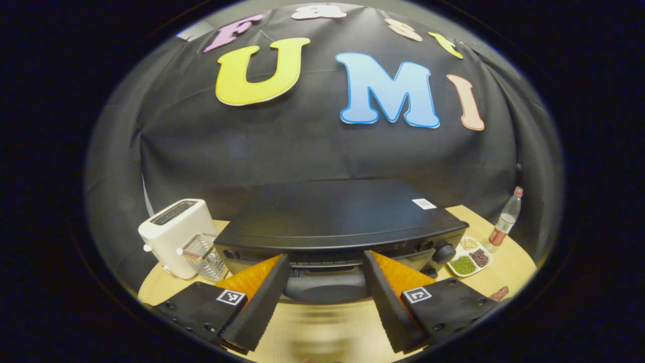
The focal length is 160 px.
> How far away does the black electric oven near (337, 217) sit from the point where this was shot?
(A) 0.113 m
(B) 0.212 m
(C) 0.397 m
B
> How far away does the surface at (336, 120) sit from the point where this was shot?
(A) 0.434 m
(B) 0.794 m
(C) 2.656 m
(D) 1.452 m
A
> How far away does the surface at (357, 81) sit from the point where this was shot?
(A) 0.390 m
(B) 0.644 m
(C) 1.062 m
A
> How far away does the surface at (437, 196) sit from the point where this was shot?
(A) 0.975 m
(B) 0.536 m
B
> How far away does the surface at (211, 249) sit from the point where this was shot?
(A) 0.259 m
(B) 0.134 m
A
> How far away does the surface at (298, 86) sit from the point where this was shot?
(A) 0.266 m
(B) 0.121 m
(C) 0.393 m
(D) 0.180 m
C
